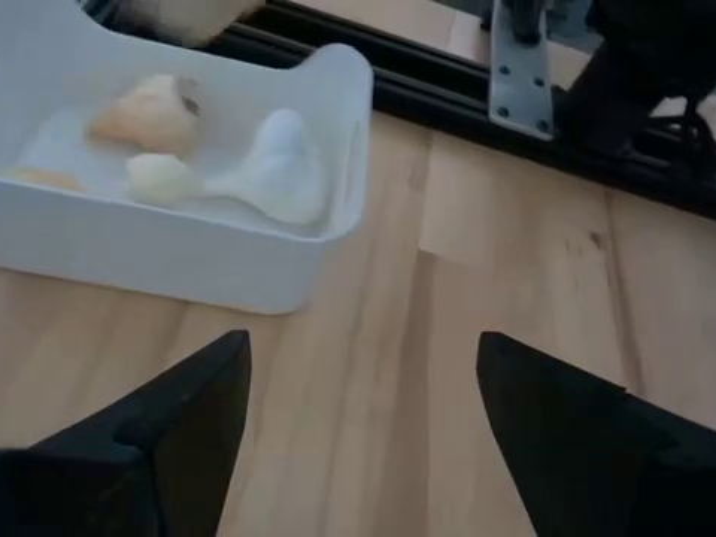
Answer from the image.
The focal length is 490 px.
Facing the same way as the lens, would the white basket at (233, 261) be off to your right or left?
left

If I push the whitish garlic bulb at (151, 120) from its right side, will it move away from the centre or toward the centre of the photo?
away from the centre

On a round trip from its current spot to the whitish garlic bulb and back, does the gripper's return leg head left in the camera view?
no

